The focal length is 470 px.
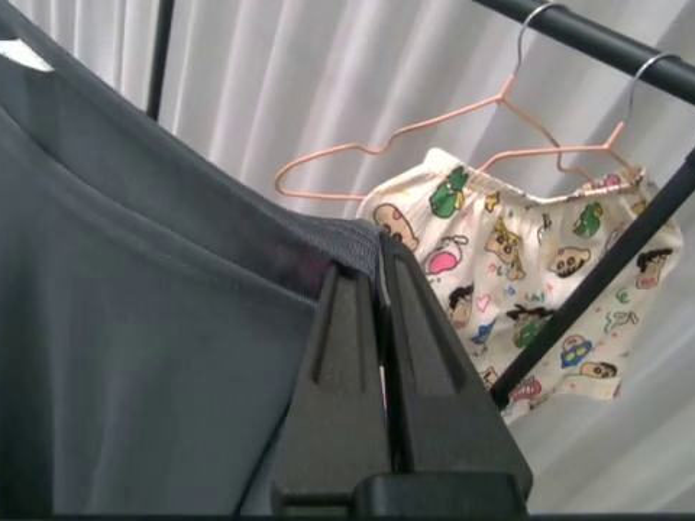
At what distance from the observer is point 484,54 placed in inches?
42.08

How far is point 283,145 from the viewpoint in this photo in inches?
58.62

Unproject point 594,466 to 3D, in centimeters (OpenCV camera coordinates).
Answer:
(63.0, 52.8, 121.7)

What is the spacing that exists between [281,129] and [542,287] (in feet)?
3.629

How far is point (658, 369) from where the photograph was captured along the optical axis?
1.071 m

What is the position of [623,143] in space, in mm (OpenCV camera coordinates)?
(548, -232, 950)

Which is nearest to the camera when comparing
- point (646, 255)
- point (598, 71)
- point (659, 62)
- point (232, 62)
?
point (659, 62)

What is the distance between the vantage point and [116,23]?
1.683 m

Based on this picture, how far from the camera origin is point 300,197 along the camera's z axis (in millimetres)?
1468

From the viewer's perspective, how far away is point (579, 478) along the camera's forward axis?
1248 mm

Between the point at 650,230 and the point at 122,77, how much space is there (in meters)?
1.823

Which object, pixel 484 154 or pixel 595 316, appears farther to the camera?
pixel 484 154

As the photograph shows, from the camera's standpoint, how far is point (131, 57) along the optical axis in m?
1.676

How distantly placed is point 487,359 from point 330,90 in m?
0.963

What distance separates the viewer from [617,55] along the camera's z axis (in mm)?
433

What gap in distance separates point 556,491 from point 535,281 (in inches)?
40.84

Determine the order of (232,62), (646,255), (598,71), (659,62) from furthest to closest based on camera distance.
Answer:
(232,62), (598,71), (646,255), (659,62)

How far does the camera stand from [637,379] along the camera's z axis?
109.1cm

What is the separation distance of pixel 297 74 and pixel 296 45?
7.8 centimetres

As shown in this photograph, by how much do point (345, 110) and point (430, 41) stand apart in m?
0.300

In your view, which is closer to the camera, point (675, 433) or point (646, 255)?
point (646, 255)

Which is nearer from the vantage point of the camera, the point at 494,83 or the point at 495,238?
the point at 495,238

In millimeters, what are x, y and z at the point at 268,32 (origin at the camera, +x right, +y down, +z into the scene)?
(-233, -671, 1366)
